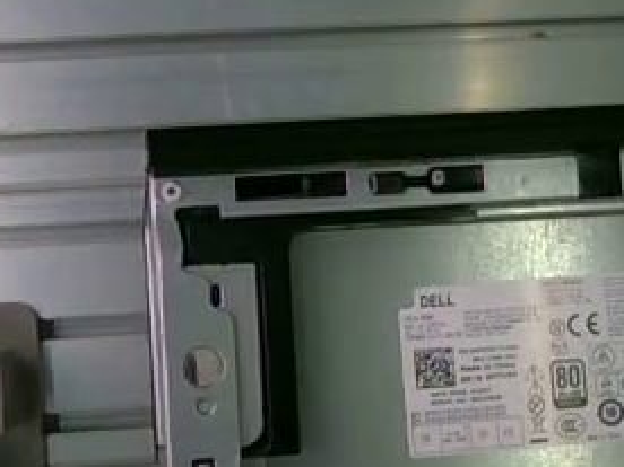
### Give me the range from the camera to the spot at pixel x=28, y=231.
Its depth is about 36.6 centimetres.

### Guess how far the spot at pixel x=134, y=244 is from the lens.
It's 37.4 centimetres away.

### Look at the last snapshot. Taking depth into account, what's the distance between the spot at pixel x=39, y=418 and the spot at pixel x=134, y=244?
The distance is about 8.3 centimetres.

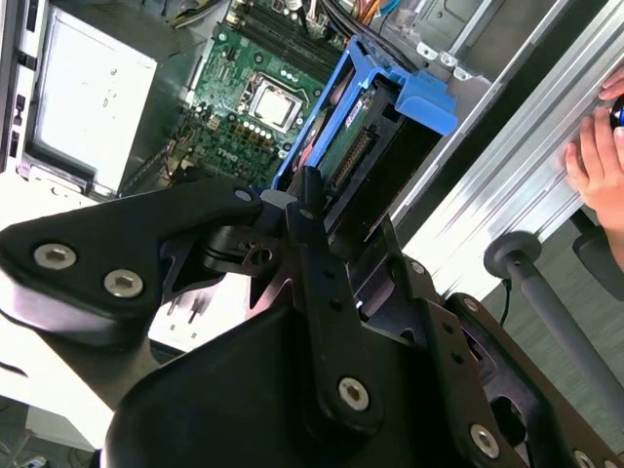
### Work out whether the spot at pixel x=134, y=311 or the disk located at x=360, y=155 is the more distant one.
The disk located at x=360, y=155 is farther.

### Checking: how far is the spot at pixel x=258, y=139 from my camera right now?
About 47.0 centimetres from the camera.

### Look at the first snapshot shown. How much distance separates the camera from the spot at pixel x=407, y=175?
Approximately 22.3 centimetres.

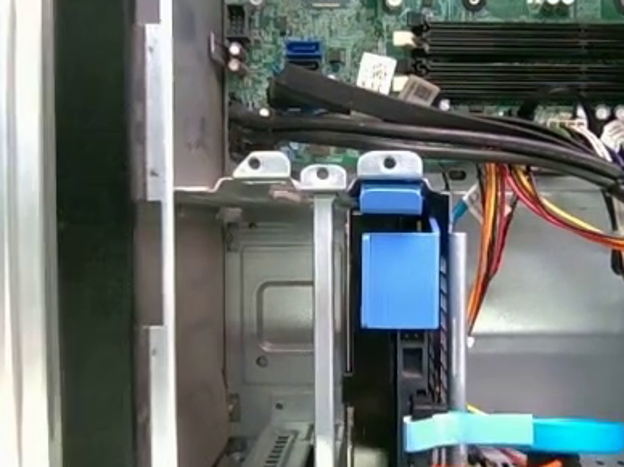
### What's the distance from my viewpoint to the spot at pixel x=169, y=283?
It's 16.8 centimetres away.

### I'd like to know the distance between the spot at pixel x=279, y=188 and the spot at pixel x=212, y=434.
Roughly 14.7 centimetres.

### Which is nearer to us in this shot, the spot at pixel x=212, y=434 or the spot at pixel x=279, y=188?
The closer one is the spot at pixel x=279, y=188.

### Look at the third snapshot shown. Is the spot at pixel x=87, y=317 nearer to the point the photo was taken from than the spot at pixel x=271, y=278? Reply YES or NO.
YES

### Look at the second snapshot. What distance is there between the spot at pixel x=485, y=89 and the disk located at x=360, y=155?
roughly 22.0 centimetres

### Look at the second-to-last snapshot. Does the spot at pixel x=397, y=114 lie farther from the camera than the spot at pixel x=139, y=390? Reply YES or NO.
YES

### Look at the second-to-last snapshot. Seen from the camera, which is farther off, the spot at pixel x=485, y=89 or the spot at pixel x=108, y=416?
The spot at pixel x=485, y=89, I'd say.

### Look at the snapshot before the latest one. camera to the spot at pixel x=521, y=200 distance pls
It's about 52.5 centimetres away.

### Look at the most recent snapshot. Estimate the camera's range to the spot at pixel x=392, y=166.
It's about 17.1 centimetres away.

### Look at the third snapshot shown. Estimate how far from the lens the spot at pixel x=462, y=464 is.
I'd say 17.2 centimetres.

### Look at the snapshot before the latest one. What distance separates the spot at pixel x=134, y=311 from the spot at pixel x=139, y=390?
Best guess: 1.3 centimetres.

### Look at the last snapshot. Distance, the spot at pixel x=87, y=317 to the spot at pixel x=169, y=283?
It's about 2.1 centimetres.

